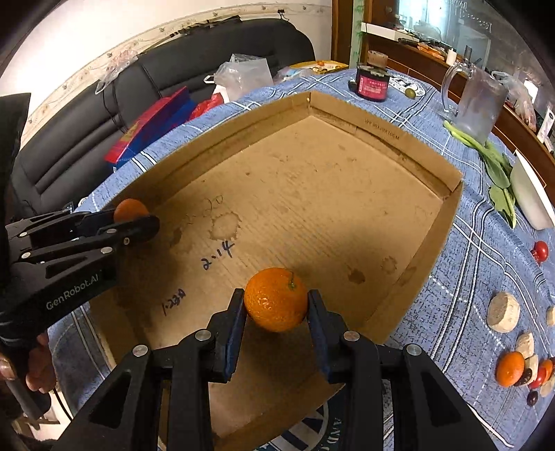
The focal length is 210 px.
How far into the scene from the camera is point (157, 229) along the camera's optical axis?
0.149 m

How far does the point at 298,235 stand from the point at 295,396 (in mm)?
110

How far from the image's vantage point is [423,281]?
98 millimetres

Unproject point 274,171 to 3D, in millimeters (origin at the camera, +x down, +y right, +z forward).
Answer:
(-63, 0, 190)

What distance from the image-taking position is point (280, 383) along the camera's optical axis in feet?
0.356

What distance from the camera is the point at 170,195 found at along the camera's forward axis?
7.31 inches

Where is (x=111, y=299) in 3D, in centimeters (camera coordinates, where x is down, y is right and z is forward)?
(4.7, -12.6, 12.5)

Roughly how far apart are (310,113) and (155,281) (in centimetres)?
25.7

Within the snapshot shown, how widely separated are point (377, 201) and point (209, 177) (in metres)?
0.157

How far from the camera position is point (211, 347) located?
7.1 centimetres

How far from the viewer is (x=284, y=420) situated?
7.7cm

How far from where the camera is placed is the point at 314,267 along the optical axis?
143mm

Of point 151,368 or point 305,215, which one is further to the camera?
point 305,215

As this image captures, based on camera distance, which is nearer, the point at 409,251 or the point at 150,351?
the point at 150,351

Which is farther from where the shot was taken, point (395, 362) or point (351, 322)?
point (351, 322)

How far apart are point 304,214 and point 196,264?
0.297 ft

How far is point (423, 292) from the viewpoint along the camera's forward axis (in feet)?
0.424
